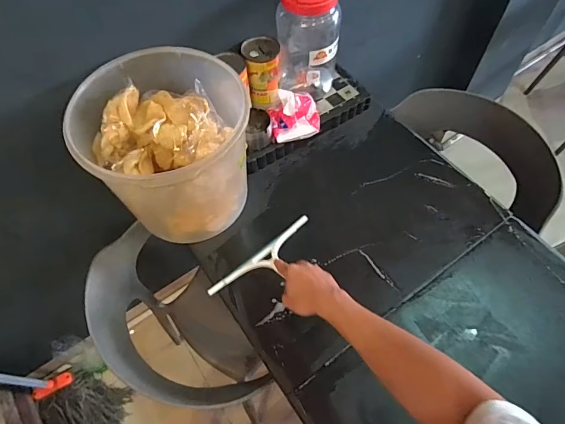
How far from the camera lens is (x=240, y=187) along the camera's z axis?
0.776 meters

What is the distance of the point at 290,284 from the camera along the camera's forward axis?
1.969 feet

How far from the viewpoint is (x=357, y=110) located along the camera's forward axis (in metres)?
0.968

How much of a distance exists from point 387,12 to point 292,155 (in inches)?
27.48

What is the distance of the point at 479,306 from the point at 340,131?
496 millimetres

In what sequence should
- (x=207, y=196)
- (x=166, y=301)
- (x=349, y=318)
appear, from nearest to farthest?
1. (x=349, y=318)
2. (x=207, y=196)
3. (x=166, y=301)

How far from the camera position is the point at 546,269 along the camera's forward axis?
75.8 centimetres

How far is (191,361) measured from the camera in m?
1.388

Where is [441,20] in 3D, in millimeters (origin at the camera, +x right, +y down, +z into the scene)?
(543, -654, 1315)

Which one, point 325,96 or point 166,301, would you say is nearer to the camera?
point 325,96

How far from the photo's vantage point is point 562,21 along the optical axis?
190.1cm

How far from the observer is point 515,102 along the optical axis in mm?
2007

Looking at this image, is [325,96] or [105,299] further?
[325,96]

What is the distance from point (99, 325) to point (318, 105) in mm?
687

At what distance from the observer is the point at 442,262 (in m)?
0.777

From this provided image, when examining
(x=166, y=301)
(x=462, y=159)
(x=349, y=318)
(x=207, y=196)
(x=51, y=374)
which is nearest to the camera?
(x=349, y=318)

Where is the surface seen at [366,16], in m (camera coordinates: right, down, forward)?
(0.274, -0.636, 1.256)

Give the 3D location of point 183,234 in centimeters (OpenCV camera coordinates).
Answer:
(-20.0, 4.5, 78.0)

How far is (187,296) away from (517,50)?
153.3cm

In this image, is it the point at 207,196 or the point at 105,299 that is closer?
the point at 207,196

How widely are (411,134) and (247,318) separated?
0.573 metres

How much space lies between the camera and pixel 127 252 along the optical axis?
0.904 meters

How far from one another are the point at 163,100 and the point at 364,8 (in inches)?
34.45
